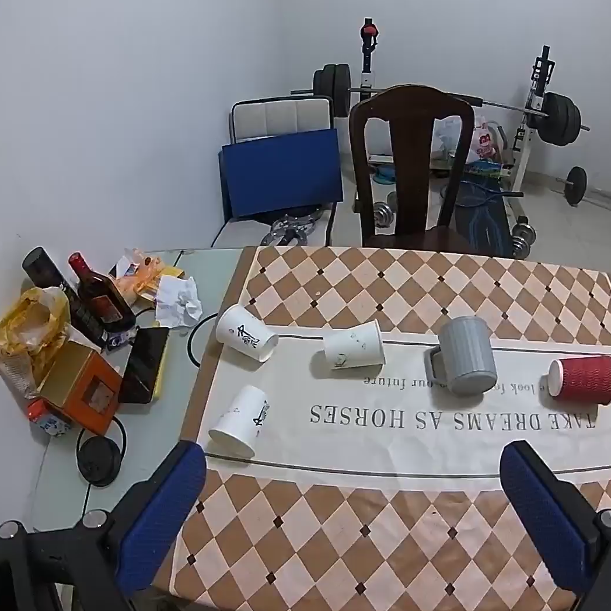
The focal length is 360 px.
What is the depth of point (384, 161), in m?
2.19
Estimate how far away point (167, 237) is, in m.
0.92
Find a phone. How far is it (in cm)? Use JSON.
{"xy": [145, 364], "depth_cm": 56.8}
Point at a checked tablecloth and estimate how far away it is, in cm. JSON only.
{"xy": [405, 533], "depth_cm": 43.5}
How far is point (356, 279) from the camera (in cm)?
69.8
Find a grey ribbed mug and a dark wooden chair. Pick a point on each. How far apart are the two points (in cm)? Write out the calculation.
Grey ribbed mug: at (465, 364), depth: about 50.2 cm
Dark wooden chair: at (408, 171), depth: about 109.0 cm
Offset across the image: about 59.1 cm
Depth offset = 109.0 - 50.2 = 58.8 cm
Distance = sqrt(offset across the image^2 + depth offset^2) = sqrt(59.1^2 + 58.8^2) = 83.4 cm
